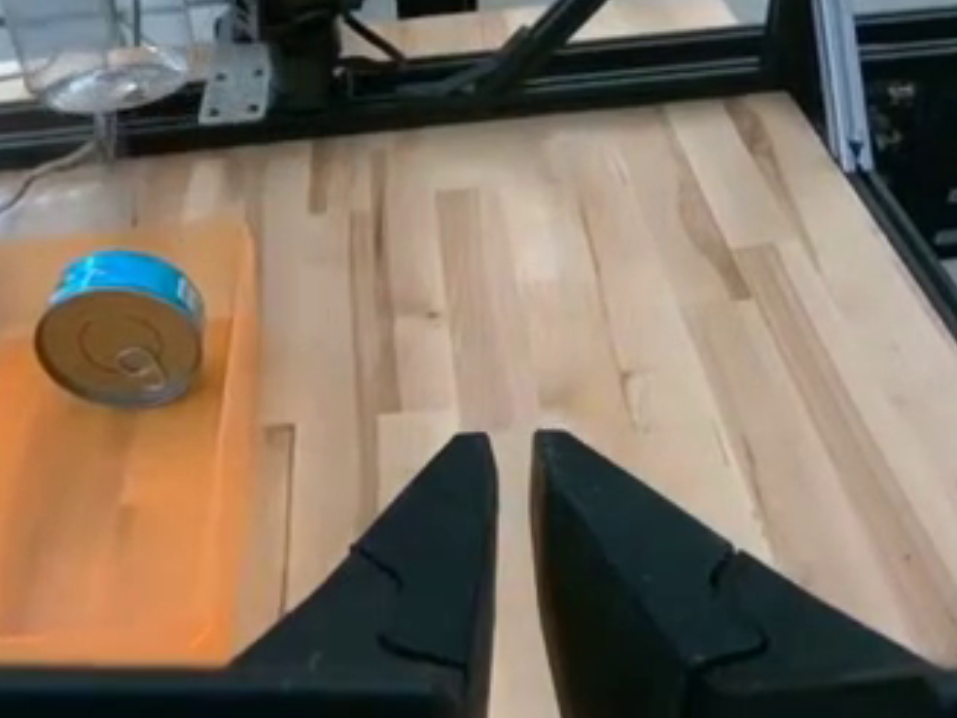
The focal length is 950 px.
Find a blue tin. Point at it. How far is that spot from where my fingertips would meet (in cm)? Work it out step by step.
Where the fingertips would meet: pixel (516, 466), depth ≈ 11.0 cm
Blue tin: pixel (121, 328), depth ≈ 48.7 cm
Ahead = object depth - fingertip depth = 48.7 - 11.0 = 37.7 cm
Right of the fingertips ≈ -16.8 cm
Down from the fingertips ≈ -0.5 cm
Total distance = √(ahead² + right² + down²) = √(37.7² + (-16.8)² + (-0.5)²) = 41.3 cm
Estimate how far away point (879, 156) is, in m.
0.749
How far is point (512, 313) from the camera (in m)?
0.557
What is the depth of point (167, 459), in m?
0.493
